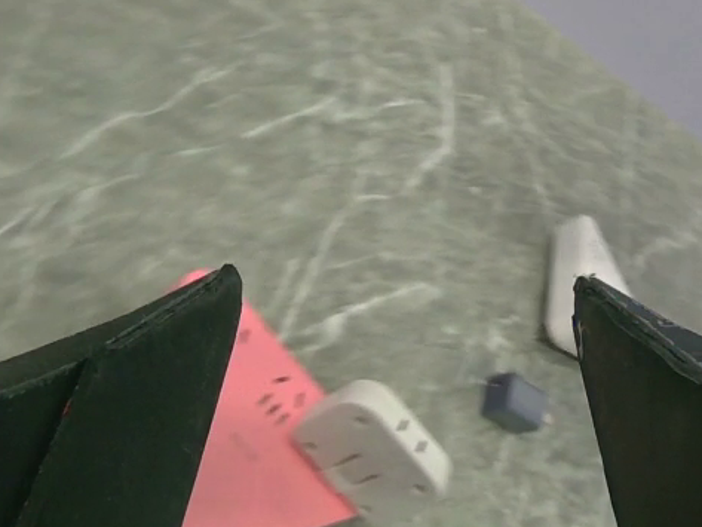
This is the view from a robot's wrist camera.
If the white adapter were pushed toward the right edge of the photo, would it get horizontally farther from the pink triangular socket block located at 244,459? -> yes
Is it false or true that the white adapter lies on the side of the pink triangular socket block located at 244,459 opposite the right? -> false
